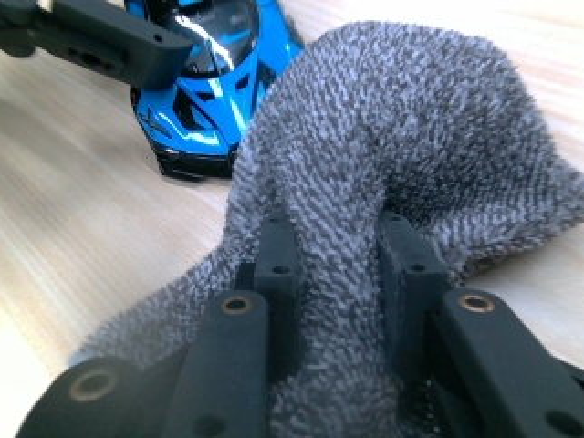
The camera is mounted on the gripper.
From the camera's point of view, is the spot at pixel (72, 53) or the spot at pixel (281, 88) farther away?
The spot at pixel (72, 53), I'd say.

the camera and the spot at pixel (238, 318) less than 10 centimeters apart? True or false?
True.

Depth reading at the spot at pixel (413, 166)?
8.8 centimeters or so.

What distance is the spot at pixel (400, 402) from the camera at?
Roughly 7.5 centimeters.

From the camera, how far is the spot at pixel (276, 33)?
Somewhere near 14.9 centimeters.

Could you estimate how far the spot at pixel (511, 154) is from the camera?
The depth is 8.5 centimeters.

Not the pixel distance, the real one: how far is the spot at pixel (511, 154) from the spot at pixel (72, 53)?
Just about 12.8 centimeters.

